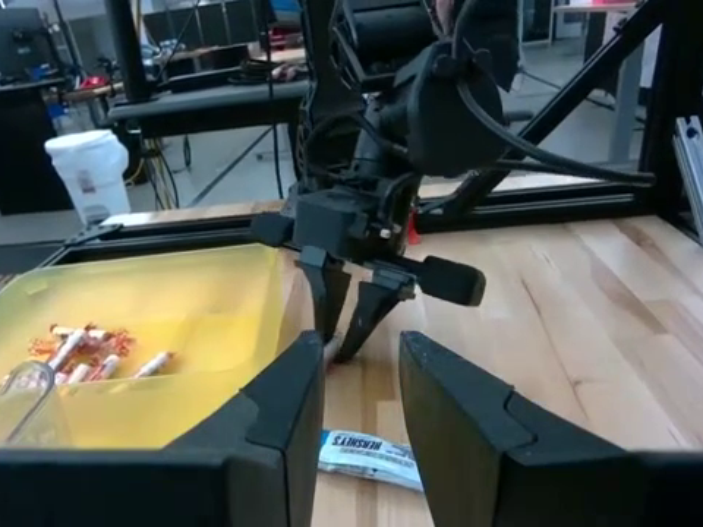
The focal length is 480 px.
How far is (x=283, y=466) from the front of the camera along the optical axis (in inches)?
2.24

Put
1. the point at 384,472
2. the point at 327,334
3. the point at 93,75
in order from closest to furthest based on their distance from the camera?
the point at 384,472 < the point at 327,334 < the point at 93,75

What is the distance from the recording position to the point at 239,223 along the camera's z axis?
0.632 metres

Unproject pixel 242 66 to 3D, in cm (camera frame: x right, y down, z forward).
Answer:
(-22.5, -40.3, 95.9)

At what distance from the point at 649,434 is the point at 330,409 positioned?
19.4 centimetres

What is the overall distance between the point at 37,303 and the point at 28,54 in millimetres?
4274

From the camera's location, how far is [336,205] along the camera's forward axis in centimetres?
31.2

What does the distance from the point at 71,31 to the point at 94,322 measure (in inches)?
192.54

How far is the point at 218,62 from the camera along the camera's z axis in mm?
1105

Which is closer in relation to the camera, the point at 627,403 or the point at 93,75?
the point at 627,403

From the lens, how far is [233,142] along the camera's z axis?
4788mm

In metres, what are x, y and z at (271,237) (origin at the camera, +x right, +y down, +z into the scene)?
(-0.066, -0.021, 0.388)

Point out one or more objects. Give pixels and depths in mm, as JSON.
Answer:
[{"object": "wooden tabletop", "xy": [608, 335], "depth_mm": 372}, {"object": "white-and-blue rectangular candy bar wrapper", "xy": [369, 456], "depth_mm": 276}]

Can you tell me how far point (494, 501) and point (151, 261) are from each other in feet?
1.477

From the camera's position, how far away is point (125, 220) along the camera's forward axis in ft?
2.326

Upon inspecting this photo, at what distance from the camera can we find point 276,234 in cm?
38.7

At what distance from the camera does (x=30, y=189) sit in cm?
367.3

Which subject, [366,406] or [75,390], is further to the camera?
[366,406]
